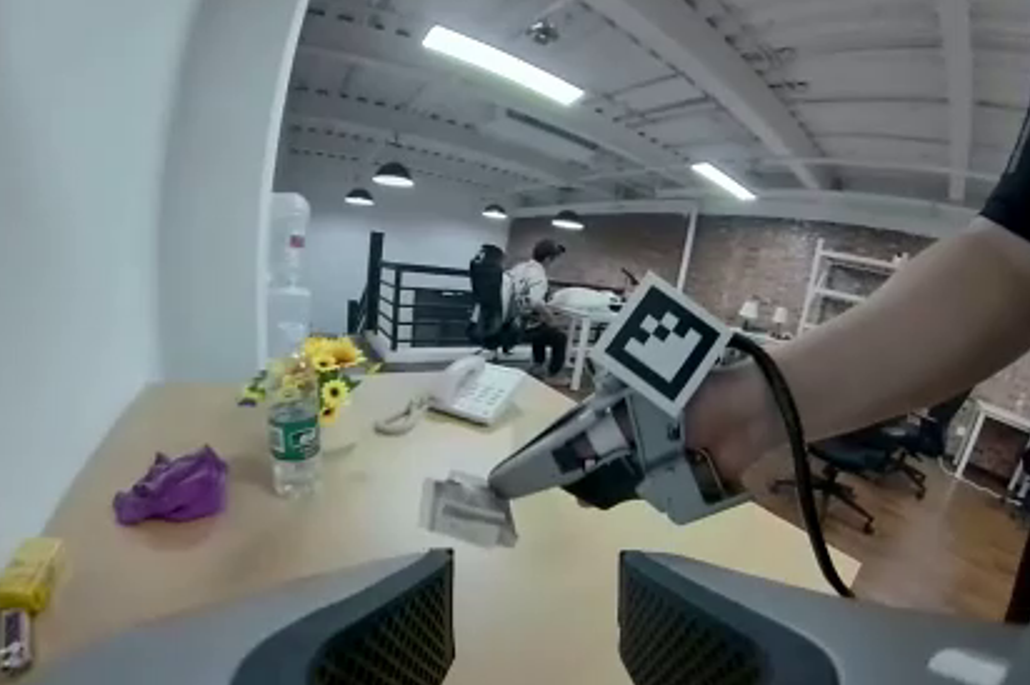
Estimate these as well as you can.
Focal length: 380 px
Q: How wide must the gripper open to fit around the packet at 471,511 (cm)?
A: approx. 4.7 cm
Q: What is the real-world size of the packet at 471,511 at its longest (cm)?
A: approx. 6.7 cm
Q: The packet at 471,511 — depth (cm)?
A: approx. 26.1 cm
